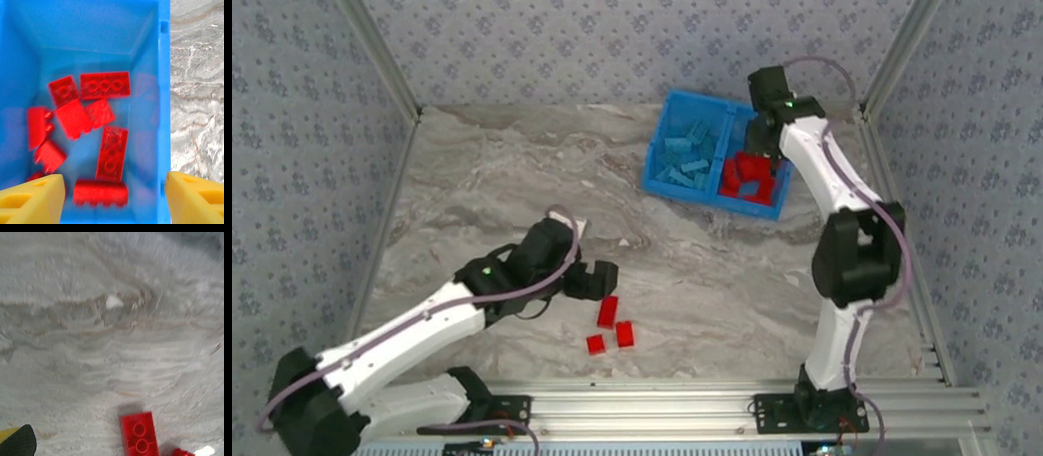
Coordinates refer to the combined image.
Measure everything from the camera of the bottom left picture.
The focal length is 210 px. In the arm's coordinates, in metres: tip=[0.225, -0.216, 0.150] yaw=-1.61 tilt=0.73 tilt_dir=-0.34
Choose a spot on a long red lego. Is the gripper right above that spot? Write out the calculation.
Long red lego: pixel (140, 446)
Where the gripper would land: (102, 423)
Error right in the picture ≈ 0.037 m
Error up in the picture ≈ -0.022 m
Picture right, in the arm's axes = (cos(yaw), sin(yaw)) = (cos(-1.61), sin(-1.61)) = (-0.039, -0.999)
Picture up, in the arm's axes = (-sin(yaw), cos(yaw)) = (0.999, -0.039)
Move = error right * picture right + error up * picture up = 0.037 * (-0.039, -0.999) + (-0.022) * (0.999, -0.039) = (-0.023, -0.036) m
Goal = tip + move = (0.225, -0.216) + (-0.023, -0.036) = (0.202, -0.252) m
Length of the move = sqrt((-0.023)^2 + (-0.036)^2) = 0.043 m
Lined up (within 0.02 m)? 0.043 >= 0.02, so no
